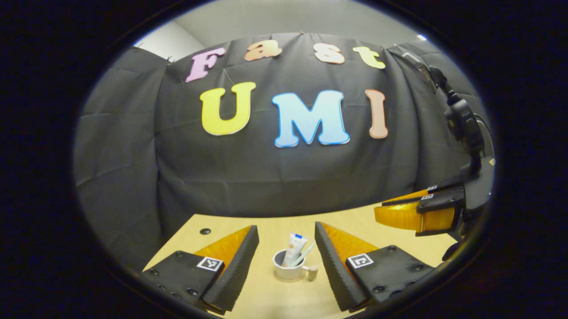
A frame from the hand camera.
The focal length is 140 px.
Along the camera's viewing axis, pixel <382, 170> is 69.5cm out.
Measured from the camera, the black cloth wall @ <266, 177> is 72.5cm away.
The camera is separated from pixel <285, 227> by 55.4cm.
